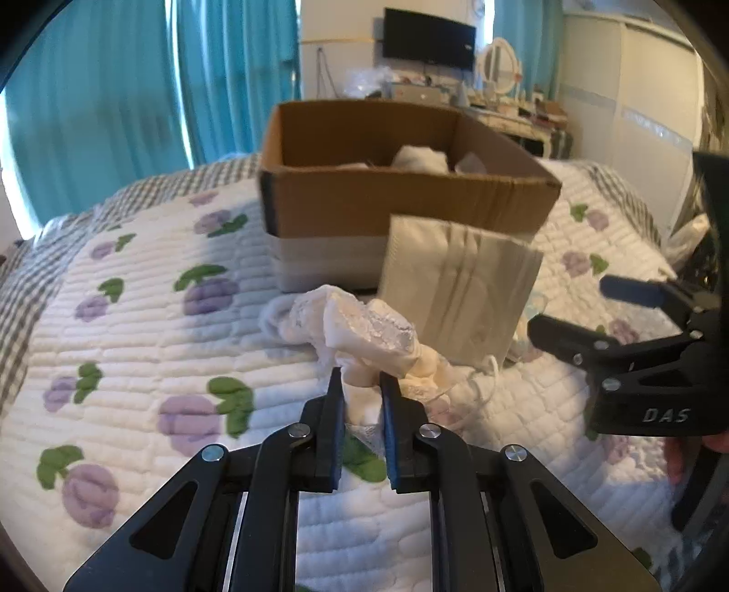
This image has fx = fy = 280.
Point to an open cardboard box.
(401, 210)
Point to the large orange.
No large orange in view
The spot at pixel (183, 361) — depth? A rough figure will do. Spell it out.
Seven inches
